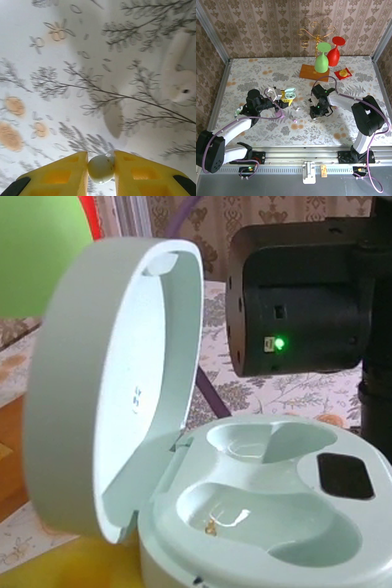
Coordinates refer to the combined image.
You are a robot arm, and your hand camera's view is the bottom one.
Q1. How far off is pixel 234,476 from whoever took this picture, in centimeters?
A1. around 8cm

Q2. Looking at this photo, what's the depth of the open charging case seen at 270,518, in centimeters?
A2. around 8cm

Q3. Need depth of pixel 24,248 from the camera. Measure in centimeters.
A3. around 30cm

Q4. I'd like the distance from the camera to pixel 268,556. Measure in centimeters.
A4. around 6cm

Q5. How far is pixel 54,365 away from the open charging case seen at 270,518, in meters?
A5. around 0.04m

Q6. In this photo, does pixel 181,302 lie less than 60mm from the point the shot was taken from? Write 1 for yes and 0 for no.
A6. 0

